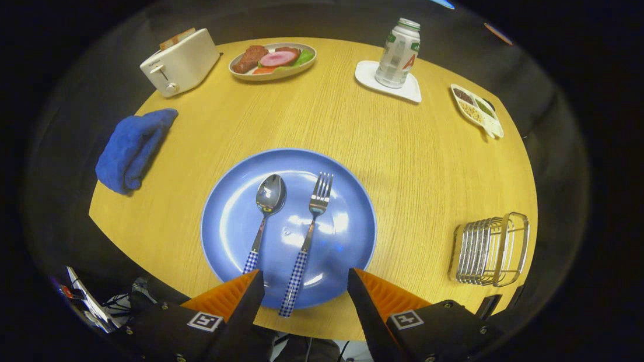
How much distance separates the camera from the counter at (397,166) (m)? 0.250 m
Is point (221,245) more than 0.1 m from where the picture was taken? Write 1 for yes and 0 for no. 1
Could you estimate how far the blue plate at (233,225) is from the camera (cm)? 19.8 cm
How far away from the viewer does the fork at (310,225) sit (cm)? 20.4 cm
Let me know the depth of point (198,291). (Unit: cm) 16.6 cm
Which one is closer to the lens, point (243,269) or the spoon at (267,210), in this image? point (243,269)
